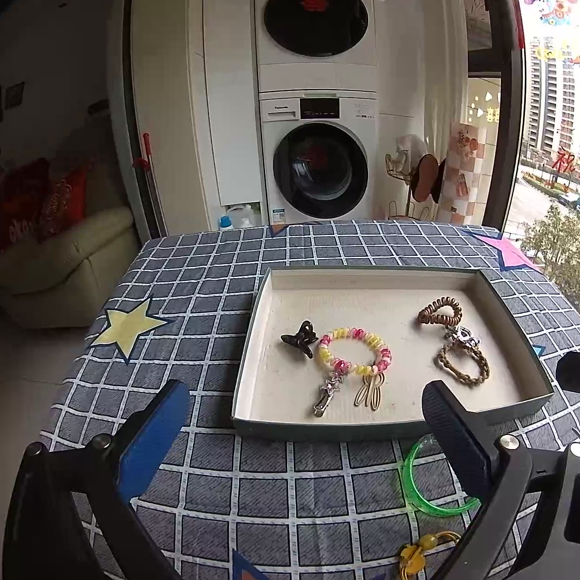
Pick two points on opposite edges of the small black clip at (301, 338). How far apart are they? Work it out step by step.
Actual span ≈ 2.9 cm
Endpoints: (296, 347), (311, 323)
Span in the image = sqrt((311 - 296)^2 + (347 - 323)^2) = 28 px
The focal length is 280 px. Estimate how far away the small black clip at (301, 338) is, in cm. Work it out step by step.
Distance from the camera = focal length * actual span / span in the image = 280 * 2.9 / 28 = 29.0 cm
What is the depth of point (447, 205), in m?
1.043
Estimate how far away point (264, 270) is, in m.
0.412
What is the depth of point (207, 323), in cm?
32.3
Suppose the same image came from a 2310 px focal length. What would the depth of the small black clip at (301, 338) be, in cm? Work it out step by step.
Distance from the camera = focal length * actual span / span in the image = 2310 * 2.9 / 28 = 239.2 cm
